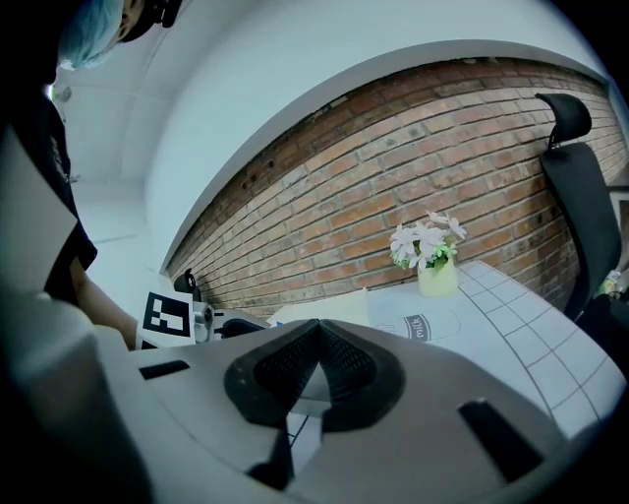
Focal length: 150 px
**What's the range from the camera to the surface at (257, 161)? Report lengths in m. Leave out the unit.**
0.624

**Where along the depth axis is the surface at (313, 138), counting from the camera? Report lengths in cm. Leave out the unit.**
49.6

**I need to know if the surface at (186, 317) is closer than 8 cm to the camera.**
No.

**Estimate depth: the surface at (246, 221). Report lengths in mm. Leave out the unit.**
724

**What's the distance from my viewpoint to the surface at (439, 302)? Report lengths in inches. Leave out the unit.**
10.9

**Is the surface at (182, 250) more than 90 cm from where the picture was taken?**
Yes.

